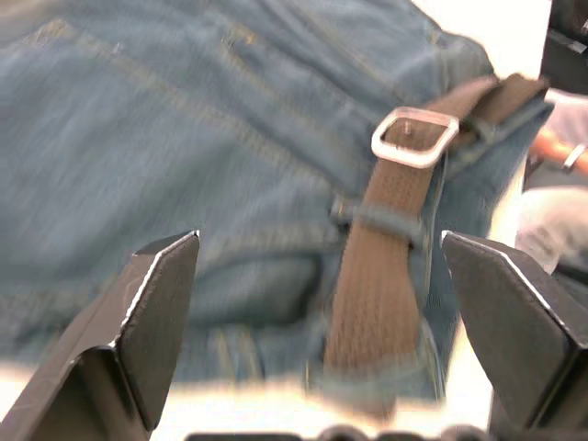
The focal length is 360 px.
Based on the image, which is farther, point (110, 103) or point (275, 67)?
point (275, 67)

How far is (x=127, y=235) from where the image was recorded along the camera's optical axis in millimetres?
154

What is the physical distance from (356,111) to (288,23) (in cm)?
9.2

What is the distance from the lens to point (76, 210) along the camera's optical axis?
15.2 centimetres

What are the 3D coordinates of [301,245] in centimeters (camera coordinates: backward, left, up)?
(-17.3, -0.4, -1.2)

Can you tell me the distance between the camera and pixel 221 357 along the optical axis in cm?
14.8

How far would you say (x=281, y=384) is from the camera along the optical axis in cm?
15.0

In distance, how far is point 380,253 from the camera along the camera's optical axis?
17.8 cm

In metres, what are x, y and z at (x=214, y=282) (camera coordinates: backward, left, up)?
(-0.154, 0.033, -0.027)

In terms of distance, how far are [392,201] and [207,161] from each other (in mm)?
96

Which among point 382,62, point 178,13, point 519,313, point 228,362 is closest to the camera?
point 519,313

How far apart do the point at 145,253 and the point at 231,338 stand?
3.35 inches

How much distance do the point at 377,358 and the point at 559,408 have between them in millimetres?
95

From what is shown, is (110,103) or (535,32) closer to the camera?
(110,103)

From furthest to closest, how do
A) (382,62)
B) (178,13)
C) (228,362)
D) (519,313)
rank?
(382,62), (178,13), (228,362), (519,313)

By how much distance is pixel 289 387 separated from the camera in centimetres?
15.1

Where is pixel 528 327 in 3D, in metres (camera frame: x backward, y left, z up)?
(-0.067, -0.044, -0.020)

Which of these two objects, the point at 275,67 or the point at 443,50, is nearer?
the point at 275,67

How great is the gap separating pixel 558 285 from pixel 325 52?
239mm

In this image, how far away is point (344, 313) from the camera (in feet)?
0.524

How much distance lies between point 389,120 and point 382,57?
3.53 inches

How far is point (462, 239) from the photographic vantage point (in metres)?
0.093

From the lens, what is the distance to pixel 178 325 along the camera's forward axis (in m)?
0.085
